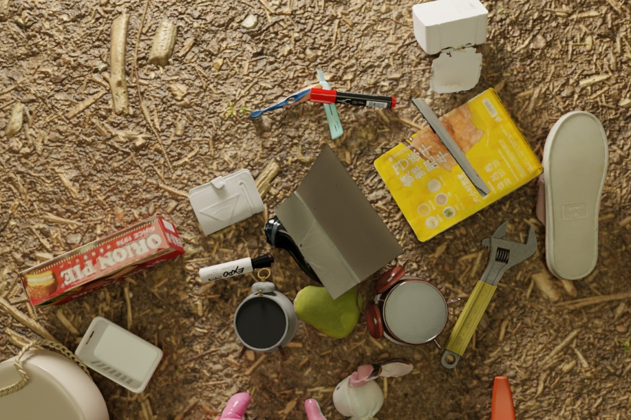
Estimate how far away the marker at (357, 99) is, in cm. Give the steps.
Opposite edges: (309, 94), (396, 102)
Real size across the line of sight ≈ 14.9 cm
Apparent size = √((396 − 309)² + (102 − 94)²) = 87 px
Focal length ≈ 630 px
Distance from the camera = focal length × real size ÷ apparent size = 630 × 14.9 ÷ 87 = 107.9 cm
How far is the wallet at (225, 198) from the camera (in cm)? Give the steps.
Opposite edges: (194, 213), (256, 187)
Real size across the line of sight ≈ 11.4 cm
Apparent size = √((256 − 194)² + (213 − 187)²) = 67 px
Distance from the camera = focal length × real size ÷ apparent size = 630 × 11.4 ÷ 67 = 107.2 cm
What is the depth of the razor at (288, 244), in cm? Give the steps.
Opposite edges: (272, 217), (319, 283)
Real size across the line of sight ≈ 13.6 cm
Apparent size = √((319 − 272)² + (283 − 217)²) = 81 px
Distance from the camera = focal length × real size ÷ apparent size = 630 × 13.6 ÷ 81 = 105.8 cm
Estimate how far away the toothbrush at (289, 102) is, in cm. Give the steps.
Opposite edges: (251, 118), (321, 87)
Real size across the line of sight ≈ 13.2 cm
Apparent size = √((321 − 251)² + (118 − 87)²) = 77 px
Distance from the camera = focal length × real size ÷ apparent size = 630 × 13.2 ÷ 77 = 108.0 cm
